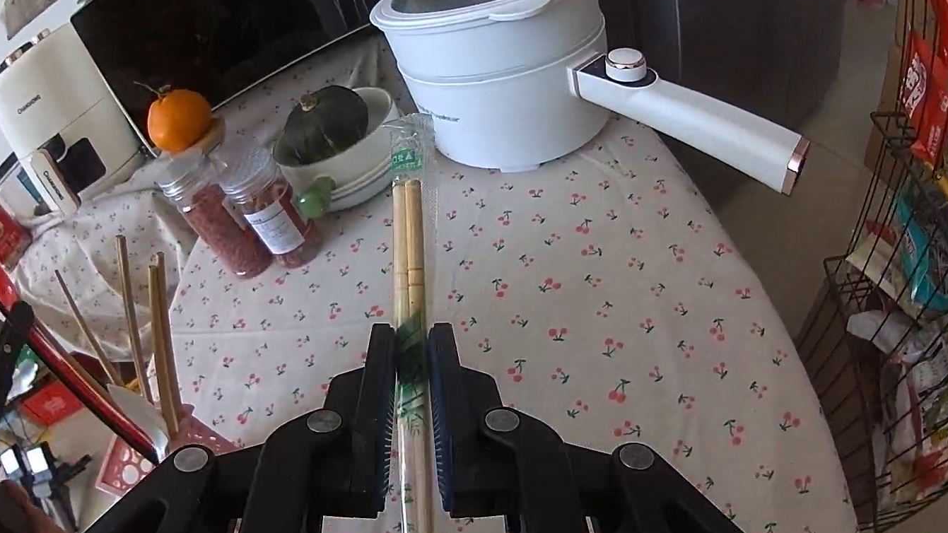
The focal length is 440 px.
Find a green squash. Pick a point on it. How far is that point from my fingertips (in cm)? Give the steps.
Where the fingertips would meet: pixel (418, 346), depth ≈ 12.9 cm
Green squash: pixel (326, 122), depth ≈ 44.3 cm
Ahead = object depth − fingertip depth = 44.3 − 12.9 = 31.4 cm
Right of the fingertips ≈ -9.3 cm
Down from the fingertips ≈ -14.5 cm
Total distance = √(ahead² + right² + down²) = √(31.4² + (-9.3)² + (-14.5)²) = 35.8 cm
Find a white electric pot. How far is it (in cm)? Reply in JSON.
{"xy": [500, 52], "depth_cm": 32.9}
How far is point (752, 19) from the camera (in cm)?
42.5
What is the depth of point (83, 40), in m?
0.411
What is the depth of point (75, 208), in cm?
51.9
